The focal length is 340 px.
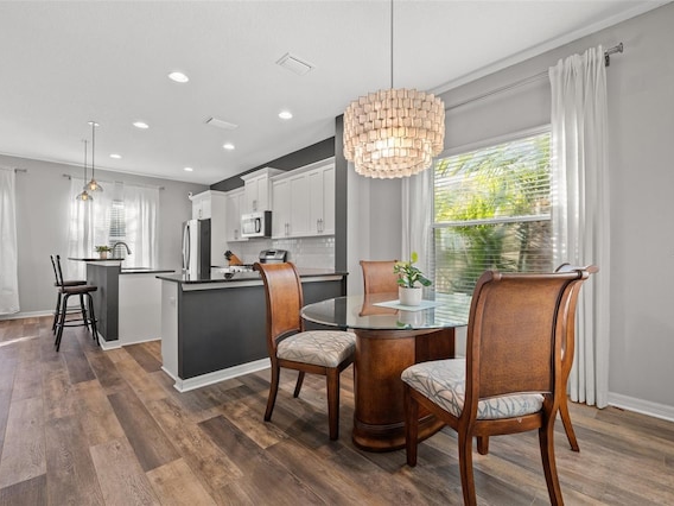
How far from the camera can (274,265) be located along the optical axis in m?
2.40

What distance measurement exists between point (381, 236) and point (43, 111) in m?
4.03

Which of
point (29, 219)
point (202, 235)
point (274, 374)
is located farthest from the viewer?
point (29, 219)

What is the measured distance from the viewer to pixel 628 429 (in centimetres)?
208

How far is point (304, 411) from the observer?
2307mm

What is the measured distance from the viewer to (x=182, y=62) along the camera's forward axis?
2.87 metres

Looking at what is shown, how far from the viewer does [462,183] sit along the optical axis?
3.32m

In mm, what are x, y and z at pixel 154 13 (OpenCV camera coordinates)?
(-1228, -1611, 2294)

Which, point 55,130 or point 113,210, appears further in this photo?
point 113,210

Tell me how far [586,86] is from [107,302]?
496cm

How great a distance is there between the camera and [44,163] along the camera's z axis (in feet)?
19.0

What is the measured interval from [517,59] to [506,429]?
9.44 ft

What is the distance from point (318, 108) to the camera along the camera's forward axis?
3802 mm

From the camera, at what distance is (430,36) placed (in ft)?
8.44

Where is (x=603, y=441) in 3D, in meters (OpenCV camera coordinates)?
(1.52, 1.07, 1.96)

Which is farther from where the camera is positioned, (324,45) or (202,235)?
(202,235)

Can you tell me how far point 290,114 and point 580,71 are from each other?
108 inches

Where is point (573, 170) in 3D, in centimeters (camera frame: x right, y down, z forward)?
(174, -61, 252)

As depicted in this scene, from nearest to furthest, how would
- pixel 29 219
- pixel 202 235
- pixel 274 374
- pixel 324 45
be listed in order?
1. pixel 274 374
2. pixel 324 45
3. pixel 202 235
4. pixel 29 219

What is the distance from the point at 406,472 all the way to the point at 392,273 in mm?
1598

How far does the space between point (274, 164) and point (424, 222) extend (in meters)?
3.36

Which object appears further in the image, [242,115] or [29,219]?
[29,219]

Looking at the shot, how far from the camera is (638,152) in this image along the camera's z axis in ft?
7.63
